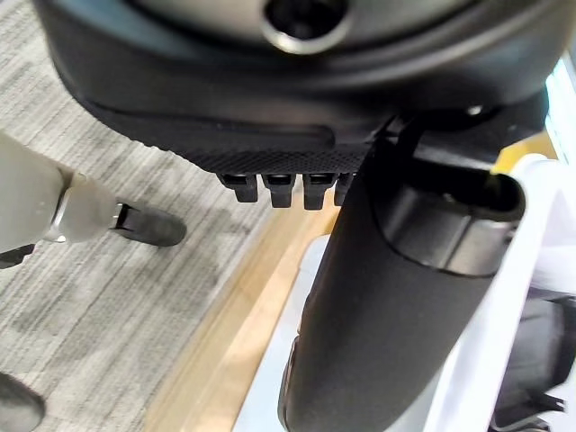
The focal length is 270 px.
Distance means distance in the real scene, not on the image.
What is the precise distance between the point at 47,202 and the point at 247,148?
9.20 inches

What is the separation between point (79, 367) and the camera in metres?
0.46

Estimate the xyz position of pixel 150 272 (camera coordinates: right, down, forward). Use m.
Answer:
(-0.276, 0.083, 0.499)

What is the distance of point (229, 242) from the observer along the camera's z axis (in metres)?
0.56

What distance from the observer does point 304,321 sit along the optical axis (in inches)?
3.16

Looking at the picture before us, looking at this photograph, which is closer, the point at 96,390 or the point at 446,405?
the point at 446,405

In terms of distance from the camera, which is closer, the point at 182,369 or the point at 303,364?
the point at 303,364

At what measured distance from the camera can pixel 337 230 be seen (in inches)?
2.58

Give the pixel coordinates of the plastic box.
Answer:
[468, 360]

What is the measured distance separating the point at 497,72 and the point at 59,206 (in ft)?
0.97

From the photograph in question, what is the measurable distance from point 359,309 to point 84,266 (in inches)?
21.72

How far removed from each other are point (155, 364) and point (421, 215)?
594mm

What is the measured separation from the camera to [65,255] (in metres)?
0.45

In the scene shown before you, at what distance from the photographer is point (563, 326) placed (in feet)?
1.08

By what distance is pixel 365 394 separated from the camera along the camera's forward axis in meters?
0.07

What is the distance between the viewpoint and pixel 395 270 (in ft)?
0.18

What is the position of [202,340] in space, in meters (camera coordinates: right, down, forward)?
(-0.182, 0.209, 0.499)

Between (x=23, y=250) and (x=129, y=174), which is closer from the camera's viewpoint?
(x=23, y=250)
